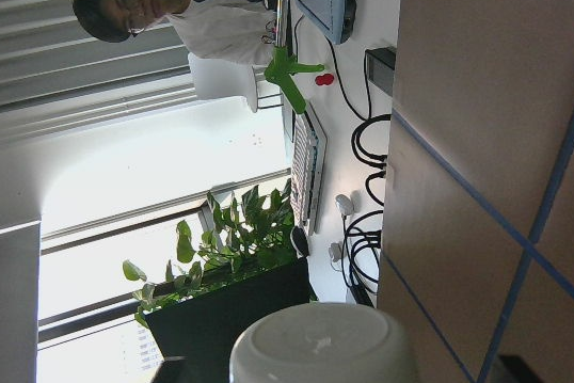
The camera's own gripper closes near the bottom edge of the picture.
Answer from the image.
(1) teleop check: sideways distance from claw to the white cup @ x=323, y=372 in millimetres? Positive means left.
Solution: 5
